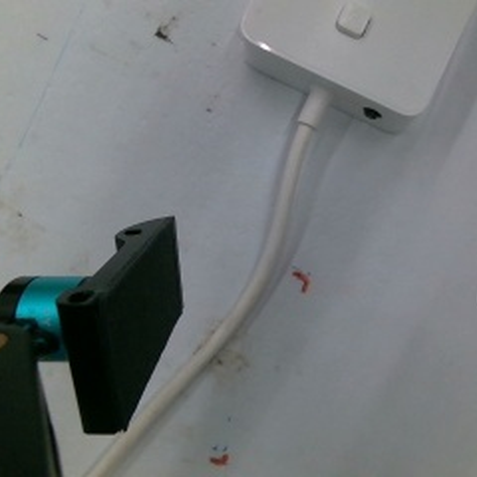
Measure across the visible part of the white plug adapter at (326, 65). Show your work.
Actual size ≈ 8.6 cm
Edge pixels: (251, 65), (446, 65)
Apparent size = 446 − 251 = 195 px
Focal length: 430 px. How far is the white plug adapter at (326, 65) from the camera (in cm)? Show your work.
Depth = focal length × actual size ÷ apparent size = 430 × 8.6 ÷ 195 = 19.0 cm
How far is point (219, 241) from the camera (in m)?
0.209
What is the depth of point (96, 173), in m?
0.208
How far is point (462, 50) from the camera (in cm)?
20.8
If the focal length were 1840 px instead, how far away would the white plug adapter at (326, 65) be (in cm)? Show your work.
Depth = focal length × actual size ÷ apparent size = 1840 × 8.6 ÷ 195 = 81.1 cm
